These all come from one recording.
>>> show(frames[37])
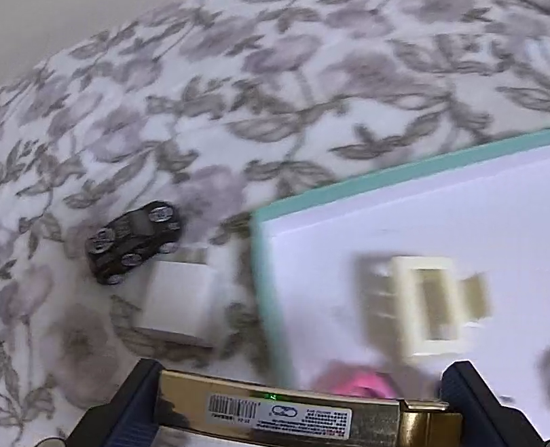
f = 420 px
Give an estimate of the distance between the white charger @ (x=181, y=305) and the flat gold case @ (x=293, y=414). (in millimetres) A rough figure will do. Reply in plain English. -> They're about 141 millimetres apart.
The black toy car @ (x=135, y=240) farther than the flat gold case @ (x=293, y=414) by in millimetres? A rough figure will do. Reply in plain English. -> 162 millimetres.
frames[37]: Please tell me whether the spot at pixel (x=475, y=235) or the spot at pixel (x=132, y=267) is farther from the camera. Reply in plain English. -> The spot at pixel (x=132, y=267), by depth.
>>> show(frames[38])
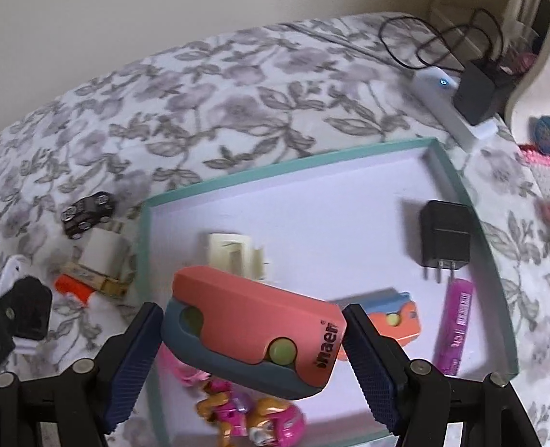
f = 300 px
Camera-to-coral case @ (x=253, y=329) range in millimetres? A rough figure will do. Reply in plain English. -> 100 millimetres.
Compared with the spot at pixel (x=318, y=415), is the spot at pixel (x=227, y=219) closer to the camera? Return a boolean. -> False
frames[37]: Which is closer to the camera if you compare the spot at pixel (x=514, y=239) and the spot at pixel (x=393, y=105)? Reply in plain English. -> The closer one is the spot at pixel (x=514, y=239).
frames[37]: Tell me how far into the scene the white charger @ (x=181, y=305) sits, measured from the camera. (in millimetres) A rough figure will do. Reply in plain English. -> 223 millimetres, roughly.
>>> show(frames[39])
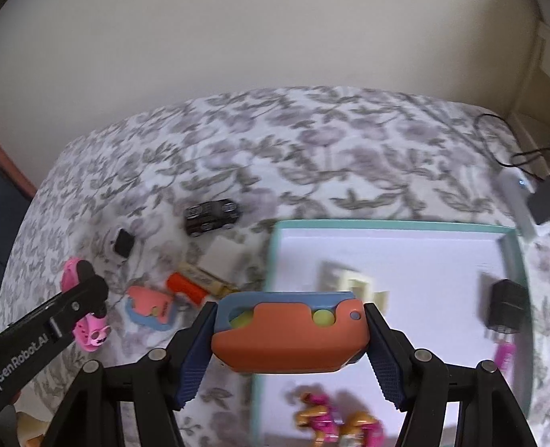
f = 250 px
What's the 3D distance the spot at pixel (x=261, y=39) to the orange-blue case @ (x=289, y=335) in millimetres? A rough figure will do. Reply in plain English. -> Straight line: 487 millimetres.
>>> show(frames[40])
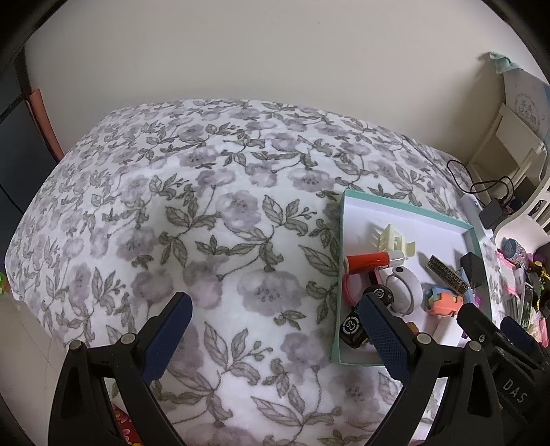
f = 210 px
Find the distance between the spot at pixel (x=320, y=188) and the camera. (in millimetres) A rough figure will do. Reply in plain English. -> Around 328 millimetres.
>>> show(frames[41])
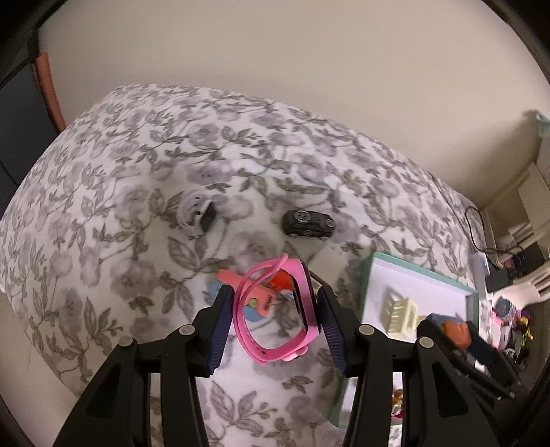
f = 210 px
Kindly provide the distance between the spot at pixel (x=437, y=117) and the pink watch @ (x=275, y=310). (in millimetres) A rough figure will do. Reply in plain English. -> approx 547 millimetres
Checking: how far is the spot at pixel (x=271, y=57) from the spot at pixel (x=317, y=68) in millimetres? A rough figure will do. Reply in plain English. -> Around 111 millimetres.
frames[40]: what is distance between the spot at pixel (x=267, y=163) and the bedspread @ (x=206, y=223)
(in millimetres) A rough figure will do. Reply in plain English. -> Looks like 151 millimetres.
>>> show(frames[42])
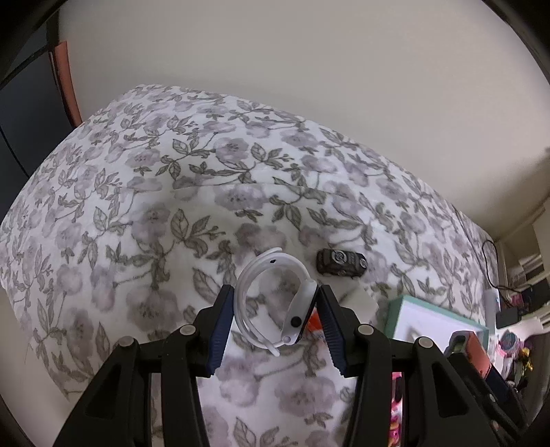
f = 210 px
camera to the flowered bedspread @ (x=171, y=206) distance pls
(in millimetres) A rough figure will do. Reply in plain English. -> Maybe 275 millimetres.
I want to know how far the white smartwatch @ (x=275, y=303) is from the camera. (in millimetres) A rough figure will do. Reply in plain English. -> 239 millimetres.
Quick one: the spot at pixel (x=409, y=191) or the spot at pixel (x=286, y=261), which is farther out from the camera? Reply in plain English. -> That would be the spot at pixel (x=409, y=191).
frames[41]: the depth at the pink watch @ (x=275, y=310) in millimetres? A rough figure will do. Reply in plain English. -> Close to 237 millimetres.
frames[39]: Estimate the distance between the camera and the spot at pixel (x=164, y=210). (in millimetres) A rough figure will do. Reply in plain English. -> 330 millimetres from the camera.
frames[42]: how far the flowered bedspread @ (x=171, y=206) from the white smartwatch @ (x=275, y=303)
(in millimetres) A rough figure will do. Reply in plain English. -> That's roughly 194 millimetres.
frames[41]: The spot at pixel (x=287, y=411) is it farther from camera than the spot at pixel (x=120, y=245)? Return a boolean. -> False
